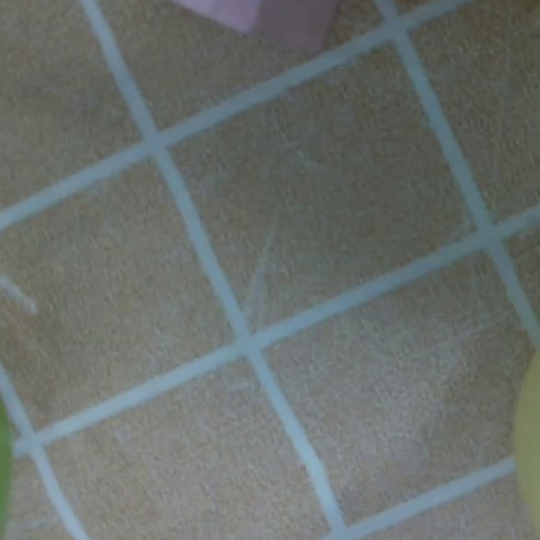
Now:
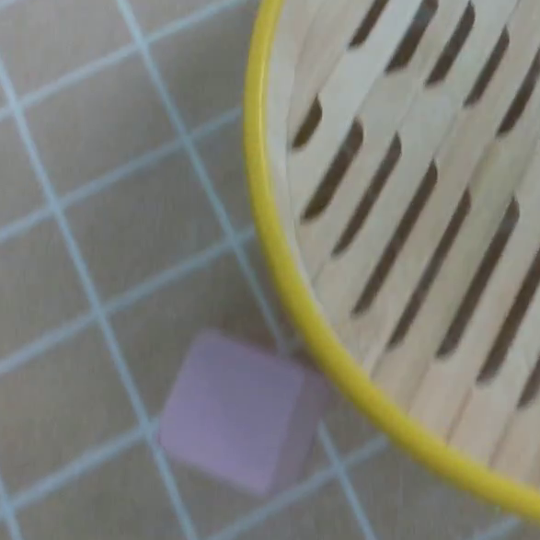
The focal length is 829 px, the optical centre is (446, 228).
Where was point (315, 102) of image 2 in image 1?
out of view
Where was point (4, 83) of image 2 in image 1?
out of view
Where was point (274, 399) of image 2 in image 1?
out of view
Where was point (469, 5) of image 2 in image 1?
out of view
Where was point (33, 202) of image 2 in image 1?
out of view
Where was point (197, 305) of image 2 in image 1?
out of view
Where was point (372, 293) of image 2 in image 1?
out of view
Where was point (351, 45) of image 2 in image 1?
out of view
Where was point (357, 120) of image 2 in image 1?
out of view
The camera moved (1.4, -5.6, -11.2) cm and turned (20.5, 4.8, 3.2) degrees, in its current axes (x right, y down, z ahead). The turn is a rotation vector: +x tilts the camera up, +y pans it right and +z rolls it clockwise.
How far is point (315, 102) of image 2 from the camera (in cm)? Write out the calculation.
Same point in image 1: out of view, so can't triangulate
Estimated depth ≈ 25.5 cm
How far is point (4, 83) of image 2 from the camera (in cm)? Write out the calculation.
Same point in image 1: out of view, so can't triangulate
Estimated depth ≈ 29.7 cm
